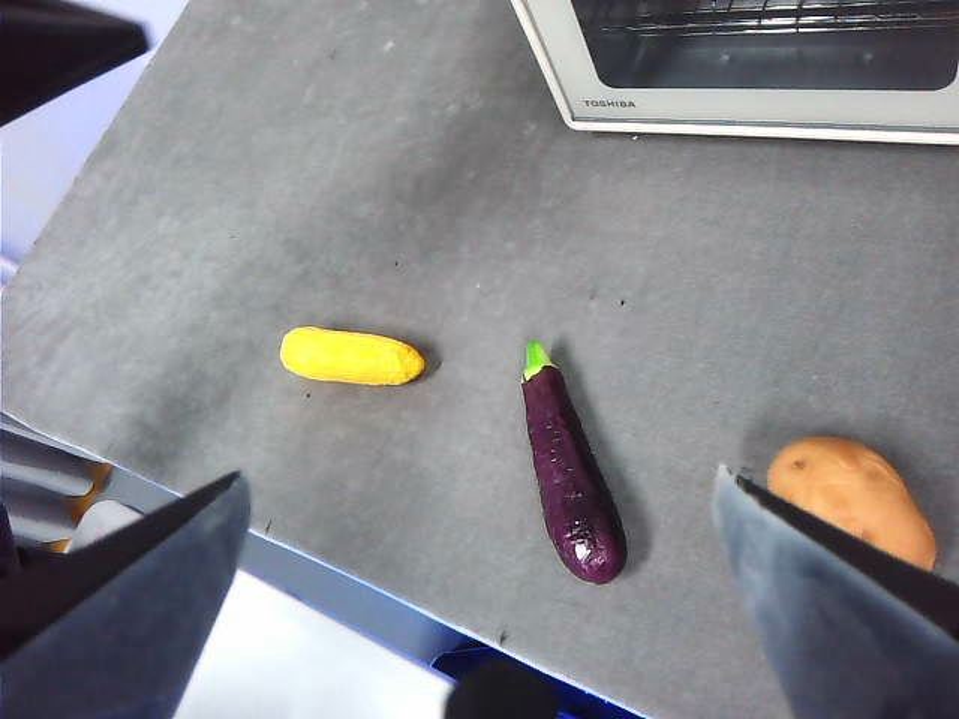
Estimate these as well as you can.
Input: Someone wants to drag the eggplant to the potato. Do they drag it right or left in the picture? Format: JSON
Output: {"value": "right"}
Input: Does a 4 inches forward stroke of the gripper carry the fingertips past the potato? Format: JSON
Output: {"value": false}
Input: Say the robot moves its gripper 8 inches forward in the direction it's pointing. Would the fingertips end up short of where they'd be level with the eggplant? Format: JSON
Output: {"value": true}
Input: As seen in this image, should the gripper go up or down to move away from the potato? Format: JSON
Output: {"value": "up"}
